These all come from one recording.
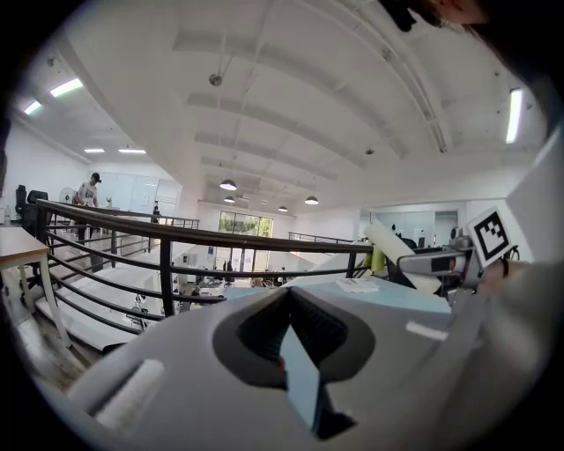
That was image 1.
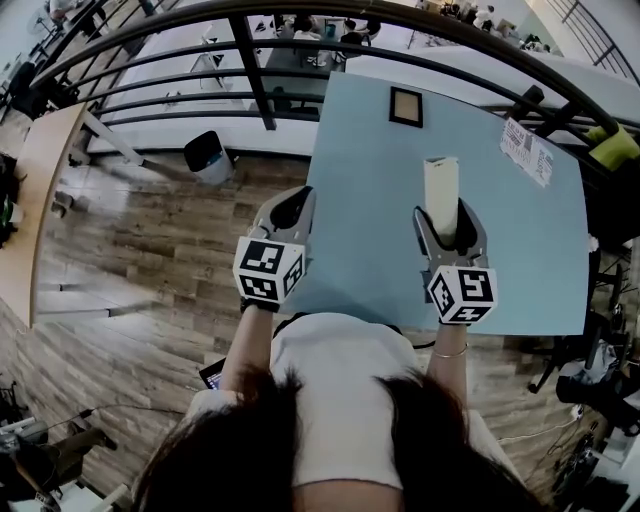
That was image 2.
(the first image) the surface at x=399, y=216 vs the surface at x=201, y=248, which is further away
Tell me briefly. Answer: The surface at x=201, y=248.
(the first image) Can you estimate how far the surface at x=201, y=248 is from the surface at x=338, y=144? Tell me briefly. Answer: Roughly 6.65 m.
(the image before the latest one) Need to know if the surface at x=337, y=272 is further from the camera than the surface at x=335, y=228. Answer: Nope
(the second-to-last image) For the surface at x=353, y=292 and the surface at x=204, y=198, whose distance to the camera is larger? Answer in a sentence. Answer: The more distant is the surface at x=204, y=198.
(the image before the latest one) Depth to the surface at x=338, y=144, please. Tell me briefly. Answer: Estimated at 3.10 m.
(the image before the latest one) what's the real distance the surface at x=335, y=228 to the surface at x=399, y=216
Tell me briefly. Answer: Straight line: 2.36 m.
